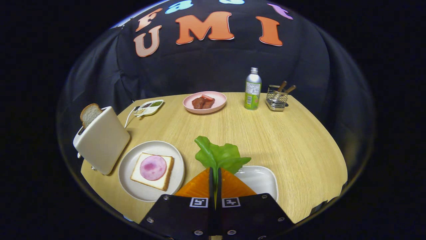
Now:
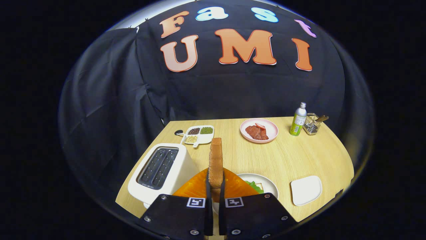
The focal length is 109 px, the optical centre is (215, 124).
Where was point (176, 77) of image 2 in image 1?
[143, 61]
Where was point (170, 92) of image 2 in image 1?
[139, 75]
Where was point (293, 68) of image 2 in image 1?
[256, 42]
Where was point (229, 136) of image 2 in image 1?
[174, 108]
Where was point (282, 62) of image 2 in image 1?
[243, 37]
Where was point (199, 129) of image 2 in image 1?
[151, 103]
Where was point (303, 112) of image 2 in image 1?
[254, 78]
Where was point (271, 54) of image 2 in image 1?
[227, 30]
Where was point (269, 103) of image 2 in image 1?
[229, 78]
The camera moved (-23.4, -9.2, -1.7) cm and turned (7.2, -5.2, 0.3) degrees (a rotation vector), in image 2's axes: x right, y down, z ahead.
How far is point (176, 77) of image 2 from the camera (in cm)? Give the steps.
Match in image 1: (143, 61)
Lens distortion: too large to triangulate
Depth by eye ≈ 74.2 cm
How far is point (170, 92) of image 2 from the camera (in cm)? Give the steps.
Match in image 1: (139, 75)
Lens distortion: too large to triangulate
Depth by eye ≈ 84.1 cm
